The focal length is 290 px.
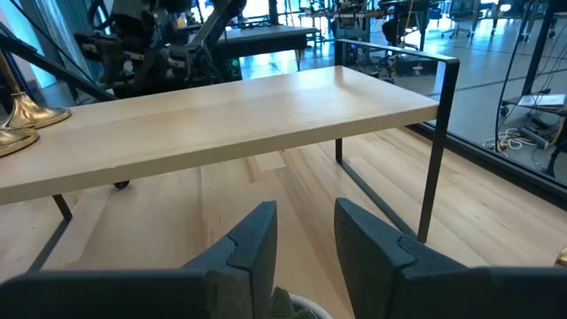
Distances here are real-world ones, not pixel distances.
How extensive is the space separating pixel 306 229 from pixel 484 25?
5123 millimetres

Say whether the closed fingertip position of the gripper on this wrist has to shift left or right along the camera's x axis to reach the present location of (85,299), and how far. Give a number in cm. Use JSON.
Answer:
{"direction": "left", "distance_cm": 3.5}

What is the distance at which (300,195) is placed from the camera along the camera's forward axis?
1.271ft

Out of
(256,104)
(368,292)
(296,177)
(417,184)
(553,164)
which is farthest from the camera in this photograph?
(553,164)

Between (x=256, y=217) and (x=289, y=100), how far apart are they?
0.20 m

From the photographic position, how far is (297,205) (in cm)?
37.0

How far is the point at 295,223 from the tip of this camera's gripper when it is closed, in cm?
23.7

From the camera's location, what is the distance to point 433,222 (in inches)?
12.47

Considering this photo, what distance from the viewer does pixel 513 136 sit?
2.19m

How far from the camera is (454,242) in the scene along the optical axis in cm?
29.0

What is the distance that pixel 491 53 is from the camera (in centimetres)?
390.8

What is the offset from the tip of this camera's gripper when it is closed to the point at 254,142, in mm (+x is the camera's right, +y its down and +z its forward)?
(-30, -31, 87)

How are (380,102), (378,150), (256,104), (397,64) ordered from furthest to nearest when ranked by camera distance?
1. (397,64)
2. (378,150)
3. (256,104)
4. (380,102)

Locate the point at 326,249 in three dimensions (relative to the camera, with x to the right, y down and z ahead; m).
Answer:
(0.046, 0.093, 0.299)

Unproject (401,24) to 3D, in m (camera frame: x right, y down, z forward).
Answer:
(1.688, -1.929, 4.027)

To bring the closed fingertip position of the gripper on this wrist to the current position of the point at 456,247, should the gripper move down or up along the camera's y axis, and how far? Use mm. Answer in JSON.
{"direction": "down", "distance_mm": 68}

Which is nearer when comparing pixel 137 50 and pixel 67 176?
pixel 67 176

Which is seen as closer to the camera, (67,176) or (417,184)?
(67,176)

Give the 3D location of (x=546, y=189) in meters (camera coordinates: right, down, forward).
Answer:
(0.309, 0.034, 0.332)

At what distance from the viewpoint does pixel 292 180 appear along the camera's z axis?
42.3 cm

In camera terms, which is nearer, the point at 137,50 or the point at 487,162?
the point at 487,162

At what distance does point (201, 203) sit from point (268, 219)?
33.1 centimetres

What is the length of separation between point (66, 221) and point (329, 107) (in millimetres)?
383

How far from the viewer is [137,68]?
1.600 feet

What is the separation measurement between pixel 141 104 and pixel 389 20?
4.62 meters

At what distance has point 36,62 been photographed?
1.921ft

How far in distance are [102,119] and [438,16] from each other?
16.718ft
